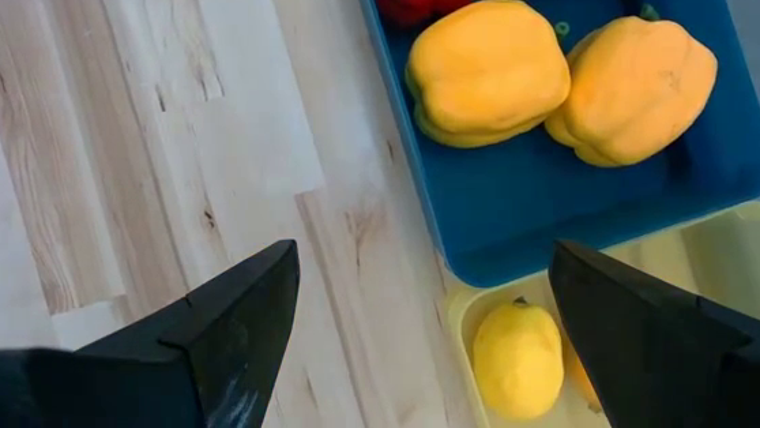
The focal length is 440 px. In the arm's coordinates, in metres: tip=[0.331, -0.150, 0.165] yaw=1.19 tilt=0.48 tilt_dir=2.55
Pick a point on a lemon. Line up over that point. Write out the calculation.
Lemon: pixel (518, 360)
Spot straight below the gripper: (374, 247)
Offset right in the picture ≈ 0.074 m
Offset up in the picture ≈ -0.059 m
Picture right, in the arm's axes = (cos(yaw), sin(yaw)) = (cos(1.19), sin(1.19)) = (0.372, 0.928)
Picture up, in the arm's axes = (-sin(yaw), cos(yaw)) = (-0.928, 0.372)
Move = offset right · picture right + offset up · picture up = 0.074 · (0.372, 0.928) + (-0.059) · (-0.928, 0.372) = (0.082, 0.047) m
New position = tip + move = (0.331, -0.150) + (0.082, 0.047) = (0.413, -0.103) m
Distance to move = √(0.082² + 0.047²) = 0.095 m
Lined up before moving (within 0.02 m)? 0.095 ≥ 0.02, so no
